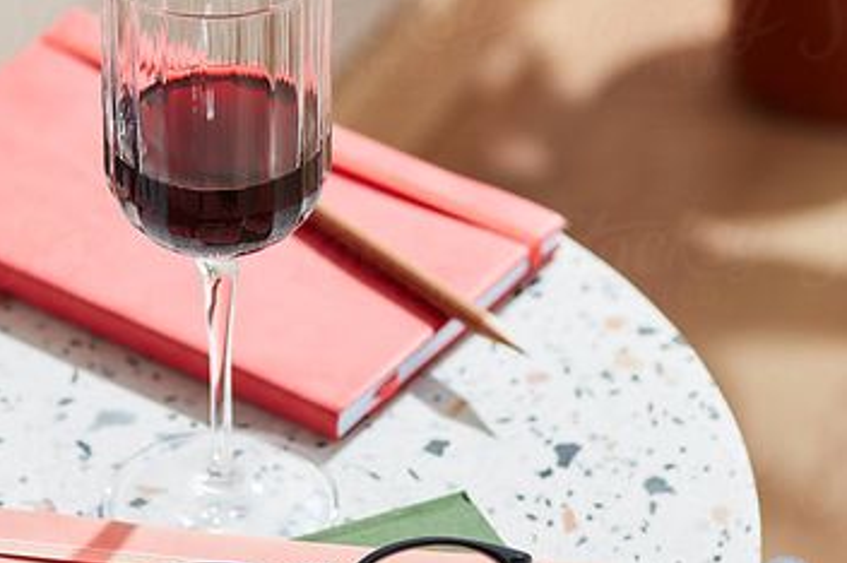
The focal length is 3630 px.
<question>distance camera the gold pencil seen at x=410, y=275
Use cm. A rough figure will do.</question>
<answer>128cm</answer>
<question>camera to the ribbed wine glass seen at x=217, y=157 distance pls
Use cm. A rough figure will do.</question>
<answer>113cm</answer>
